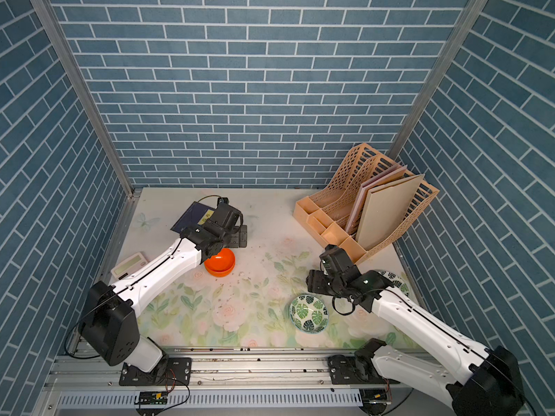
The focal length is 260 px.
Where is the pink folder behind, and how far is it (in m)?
(352, 223), 0.939 m
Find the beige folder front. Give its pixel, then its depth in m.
(387, 205), 1.037 m
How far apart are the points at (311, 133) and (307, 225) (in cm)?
37.5
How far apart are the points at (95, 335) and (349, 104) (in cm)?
102.3
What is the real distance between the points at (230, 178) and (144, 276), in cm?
81.0
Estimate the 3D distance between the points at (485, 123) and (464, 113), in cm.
7.6
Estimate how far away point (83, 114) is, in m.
0.919
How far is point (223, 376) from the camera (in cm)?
74.4
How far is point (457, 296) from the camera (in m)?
0.787
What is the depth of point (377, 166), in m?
1.023
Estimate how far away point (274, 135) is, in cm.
103.7
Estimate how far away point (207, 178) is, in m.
1.226
